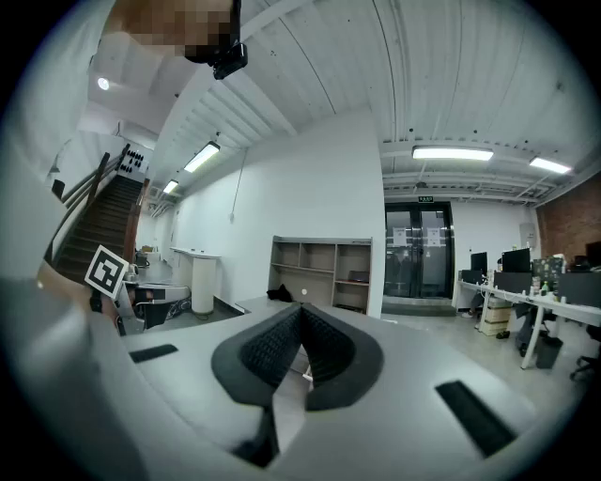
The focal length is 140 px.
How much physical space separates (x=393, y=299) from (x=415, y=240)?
1.523 metres

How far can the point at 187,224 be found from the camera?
3046 mm

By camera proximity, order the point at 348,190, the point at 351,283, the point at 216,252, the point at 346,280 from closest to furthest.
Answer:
the point at 351,283
the point at 346,280
the point at 348,190
the point at 216,252

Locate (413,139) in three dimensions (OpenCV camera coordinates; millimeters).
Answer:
(1587, -1392, 1509)

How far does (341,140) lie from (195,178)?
397.4 cm

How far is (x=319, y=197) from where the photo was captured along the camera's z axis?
1.325 m

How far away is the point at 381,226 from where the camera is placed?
3.352 ft

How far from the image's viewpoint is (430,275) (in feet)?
8.772

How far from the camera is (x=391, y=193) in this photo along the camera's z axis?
3.058 metres

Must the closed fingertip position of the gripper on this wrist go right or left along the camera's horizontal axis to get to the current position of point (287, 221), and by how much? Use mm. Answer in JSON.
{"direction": "left", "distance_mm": 162}

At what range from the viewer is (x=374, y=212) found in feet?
3.492

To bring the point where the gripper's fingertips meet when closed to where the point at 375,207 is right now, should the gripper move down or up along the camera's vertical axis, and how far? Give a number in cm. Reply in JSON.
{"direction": "up", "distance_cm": 28.3}

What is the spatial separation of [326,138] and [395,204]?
9.665 feet

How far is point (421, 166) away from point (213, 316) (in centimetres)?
401.2

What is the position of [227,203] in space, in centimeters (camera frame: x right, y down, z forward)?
(-125.0, -52.6, 212.8)

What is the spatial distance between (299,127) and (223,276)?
235.6 centimetres

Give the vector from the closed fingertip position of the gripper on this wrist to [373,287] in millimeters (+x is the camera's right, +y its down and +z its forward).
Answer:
(531, 345, 869)

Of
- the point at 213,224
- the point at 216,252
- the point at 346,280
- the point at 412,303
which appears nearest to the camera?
the point at 346,280

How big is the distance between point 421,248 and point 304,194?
3.308m

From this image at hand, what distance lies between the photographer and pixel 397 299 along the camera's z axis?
2.855 m

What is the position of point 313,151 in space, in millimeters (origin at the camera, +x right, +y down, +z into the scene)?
(102, -946, 1462)

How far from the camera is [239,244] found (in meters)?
1.782

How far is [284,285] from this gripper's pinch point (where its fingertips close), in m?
1.324

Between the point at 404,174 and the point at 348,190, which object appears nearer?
the point at 348,190

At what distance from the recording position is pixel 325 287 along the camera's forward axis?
1148mm

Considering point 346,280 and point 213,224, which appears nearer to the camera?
point 346,280

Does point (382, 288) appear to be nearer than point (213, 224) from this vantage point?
Yes
